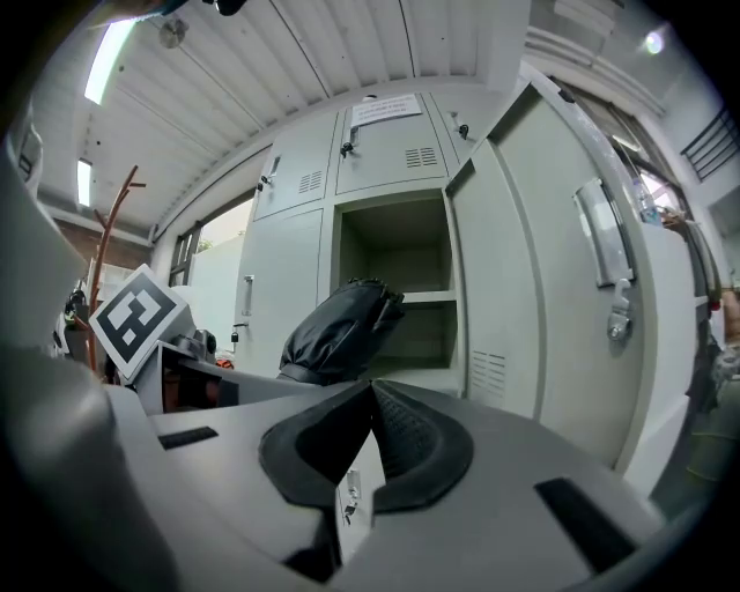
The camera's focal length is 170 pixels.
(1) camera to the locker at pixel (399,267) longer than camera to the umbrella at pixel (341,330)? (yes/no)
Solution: yes
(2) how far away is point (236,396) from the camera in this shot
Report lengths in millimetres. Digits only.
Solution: 83
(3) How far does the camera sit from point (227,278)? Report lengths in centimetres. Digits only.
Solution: 154.3
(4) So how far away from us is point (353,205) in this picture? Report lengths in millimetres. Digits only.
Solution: 380
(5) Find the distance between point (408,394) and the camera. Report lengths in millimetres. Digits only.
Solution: 85
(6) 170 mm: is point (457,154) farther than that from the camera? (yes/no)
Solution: yes
